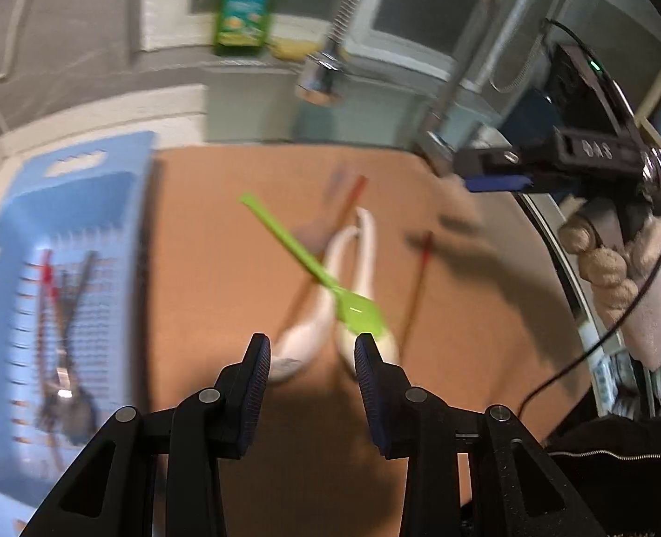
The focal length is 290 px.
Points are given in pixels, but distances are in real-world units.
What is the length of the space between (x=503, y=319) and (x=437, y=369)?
110 mm

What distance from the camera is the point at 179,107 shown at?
342mm

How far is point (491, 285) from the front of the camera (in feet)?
0.95

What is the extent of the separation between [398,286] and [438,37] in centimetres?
63.5

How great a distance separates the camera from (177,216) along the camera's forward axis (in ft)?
0.80

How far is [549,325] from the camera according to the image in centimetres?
28.6

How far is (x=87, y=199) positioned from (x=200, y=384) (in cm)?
19.0

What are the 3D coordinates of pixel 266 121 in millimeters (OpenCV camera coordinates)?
(-81, -193, 334)

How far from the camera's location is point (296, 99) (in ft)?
1.04

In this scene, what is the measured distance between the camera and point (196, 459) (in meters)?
0.05

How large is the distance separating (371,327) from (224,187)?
0.642 ft

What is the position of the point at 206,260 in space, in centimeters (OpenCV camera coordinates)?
(-10.5, -0.7, 23.0)

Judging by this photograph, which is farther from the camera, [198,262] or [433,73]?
[433,73]

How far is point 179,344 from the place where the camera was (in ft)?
0.62

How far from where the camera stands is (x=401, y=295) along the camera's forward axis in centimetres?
25.1

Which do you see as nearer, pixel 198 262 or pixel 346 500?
pixel 346 500

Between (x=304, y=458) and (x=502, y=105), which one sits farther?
(x=502, y=105)

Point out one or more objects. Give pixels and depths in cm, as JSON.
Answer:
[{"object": "brown board", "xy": [271, 423], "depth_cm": 17.5}, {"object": "green spoon", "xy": [313, 270], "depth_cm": 23.3}]
